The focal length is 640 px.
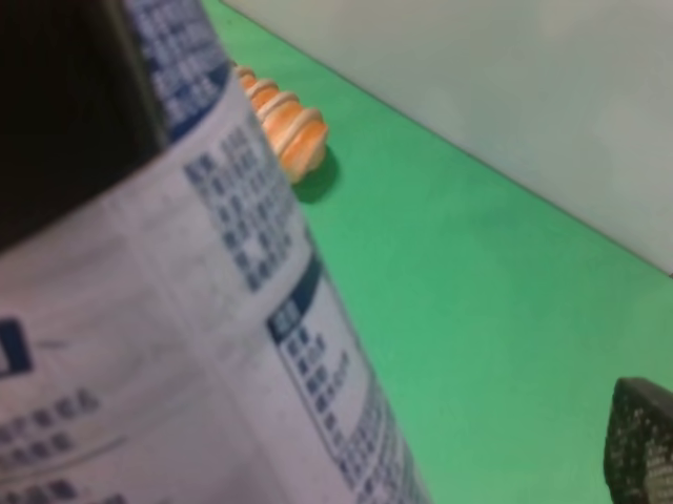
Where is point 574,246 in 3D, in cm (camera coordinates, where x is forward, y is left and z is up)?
(44.5, -16.3, 0.5)

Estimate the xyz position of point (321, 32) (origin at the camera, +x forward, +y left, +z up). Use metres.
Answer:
(0.539, 0.015, 0.185)

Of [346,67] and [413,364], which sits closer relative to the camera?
[413,364]

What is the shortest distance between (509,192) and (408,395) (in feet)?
0.596

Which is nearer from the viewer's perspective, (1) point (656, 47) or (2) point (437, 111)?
(1) point (656, 47)

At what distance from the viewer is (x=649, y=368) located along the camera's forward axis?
0.400 m

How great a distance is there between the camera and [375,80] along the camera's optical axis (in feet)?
1.682

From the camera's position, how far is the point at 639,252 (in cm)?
44.6

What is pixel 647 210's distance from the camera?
427 mm

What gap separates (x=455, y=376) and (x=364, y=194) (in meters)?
0.137

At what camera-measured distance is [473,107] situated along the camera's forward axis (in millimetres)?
467

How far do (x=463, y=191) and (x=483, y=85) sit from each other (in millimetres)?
76

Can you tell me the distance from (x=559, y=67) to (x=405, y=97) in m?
0.123

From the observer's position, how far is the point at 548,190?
1.501 feet

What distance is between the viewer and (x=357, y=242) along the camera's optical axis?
1.345ft

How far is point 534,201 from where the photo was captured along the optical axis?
0.462m

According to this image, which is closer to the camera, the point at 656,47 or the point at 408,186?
the point at 656,47
